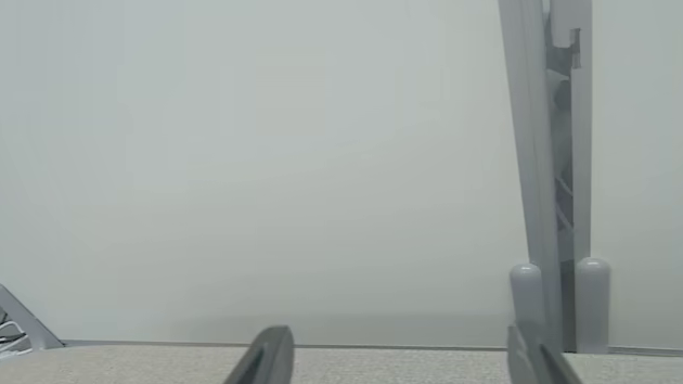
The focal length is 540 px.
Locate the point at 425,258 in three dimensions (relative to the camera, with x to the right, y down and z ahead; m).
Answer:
(0.104, 0.083, 0.656)

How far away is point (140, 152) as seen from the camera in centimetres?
69.5

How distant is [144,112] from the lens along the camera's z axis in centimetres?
65.1

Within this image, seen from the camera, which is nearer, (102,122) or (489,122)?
(489,122)

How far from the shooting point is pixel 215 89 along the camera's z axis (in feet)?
1.97

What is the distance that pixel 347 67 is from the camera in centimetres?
53.4

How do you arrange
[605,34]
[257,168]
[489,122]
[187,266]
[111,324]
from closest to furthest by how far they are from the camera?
1. [605,34]
2. [489,122]
3. [257,168]
4. [187,266]
5. [111,324]

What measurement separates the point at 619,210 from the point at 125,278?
73.5cm

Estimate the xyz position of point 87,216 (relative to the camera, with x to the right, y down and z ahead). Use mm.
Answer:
(-366, 38, 812)

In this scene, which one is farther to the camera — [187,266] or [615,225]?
[187,266]

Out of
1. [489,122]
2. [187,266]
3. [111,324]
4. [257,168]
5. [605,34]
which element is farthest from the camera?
[111,324]

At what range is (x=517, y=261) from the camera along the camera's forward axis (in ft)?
2.02

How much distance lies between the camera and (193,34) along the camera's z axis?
22.33 inches

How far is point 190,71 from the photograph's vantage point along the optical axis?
1.953 ft

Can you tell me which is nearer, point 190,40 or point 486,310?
point 190,40

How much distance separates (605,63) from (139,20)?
0.45m

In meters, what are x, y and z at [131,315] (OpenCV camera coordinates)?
(-0.364, 0.217, 0.956)

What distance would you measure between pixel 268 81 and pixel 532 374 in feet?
1.70

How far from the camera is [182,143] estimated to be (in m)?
0.66

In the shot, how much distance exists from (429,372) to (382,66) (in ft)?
0.94

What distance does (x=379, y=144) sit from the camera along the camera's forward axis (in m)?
0.58

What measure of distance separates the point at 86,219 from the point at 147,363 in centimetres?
39.3

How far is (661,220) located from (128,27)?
582 mm
